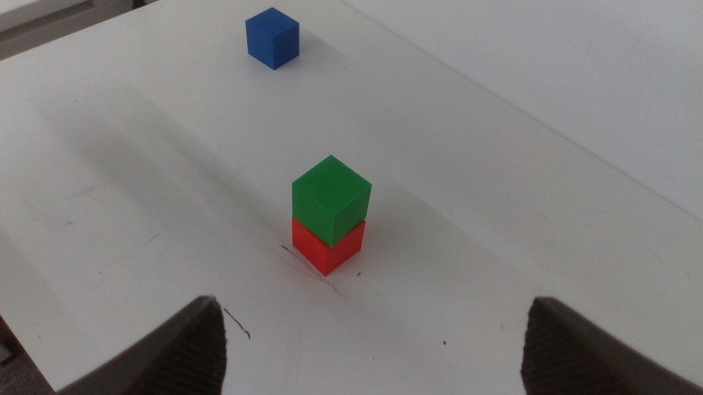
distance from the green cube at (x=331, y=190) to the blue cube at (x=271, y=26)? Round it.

32 cm

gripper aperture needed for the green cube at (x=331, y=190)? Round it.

7 cm

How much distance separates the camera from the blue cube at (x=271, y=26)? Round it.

65 cm

